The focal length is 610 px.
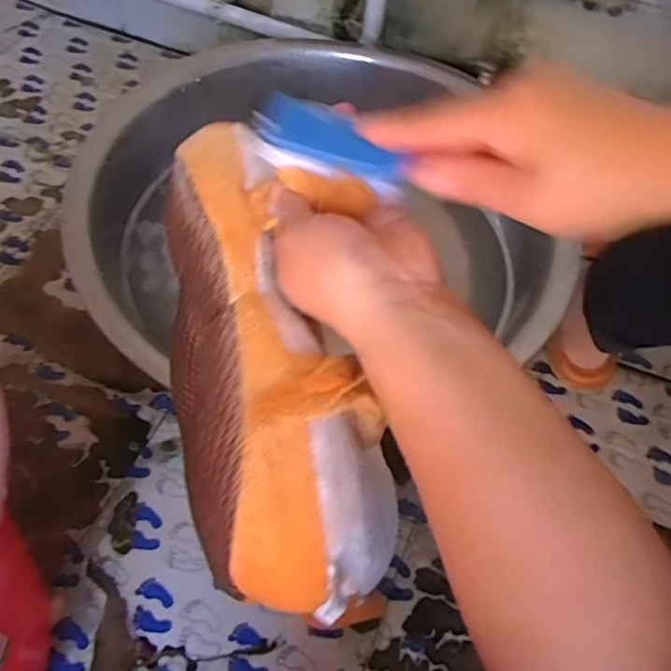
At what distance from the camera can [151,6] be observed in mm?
1025

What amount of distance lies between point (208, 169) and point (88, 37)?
0.992m

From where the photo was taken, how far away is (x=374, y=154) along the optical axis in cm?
30.2

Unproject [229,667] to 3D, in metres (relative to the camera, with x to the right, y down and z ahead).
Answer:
(-0.098, 0.308, 0.564)

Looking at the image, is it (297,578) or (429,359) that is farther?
(297,578)

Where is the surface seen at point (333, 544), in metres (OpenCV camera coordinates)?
(-0.001, 0.095, 0.276)

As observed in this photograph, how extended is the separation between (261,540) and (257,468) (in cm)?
3.2

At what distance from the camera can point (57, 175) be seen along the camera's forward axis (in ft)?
3.038

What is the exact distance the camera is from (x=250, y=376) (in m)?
0.280

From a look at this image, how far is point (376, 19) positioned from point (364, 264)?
2.372 ft

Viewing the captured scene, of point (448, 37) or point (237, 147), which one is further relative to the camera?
point (448, 37)

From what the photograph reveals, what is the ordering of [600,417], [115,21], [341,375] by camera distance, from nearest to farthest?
[341,375] → [600,417] → [115,21]

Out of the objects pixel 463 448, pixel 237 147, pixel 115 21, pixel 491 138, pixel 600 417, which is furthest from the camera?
pixel 115 21

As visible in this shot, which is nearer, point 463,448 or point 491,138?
point 463,448

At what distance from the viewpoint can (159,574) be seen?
1.989ft

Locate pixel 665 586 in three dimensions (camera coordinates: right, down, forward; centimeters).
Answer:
(12.1, 9.2, 22.4)

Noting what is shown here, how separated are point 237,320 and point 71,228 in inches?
17.34

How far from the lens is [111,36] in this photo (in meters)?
1.116

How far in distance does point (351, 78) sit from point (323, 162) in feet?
1.977

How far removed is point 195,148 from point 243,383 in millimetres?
149

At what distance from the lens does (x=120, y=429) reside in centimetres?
69.3

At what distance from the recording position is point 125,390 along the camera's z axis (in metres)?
0.726

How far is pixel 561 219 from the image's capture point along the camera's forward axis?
0.268m
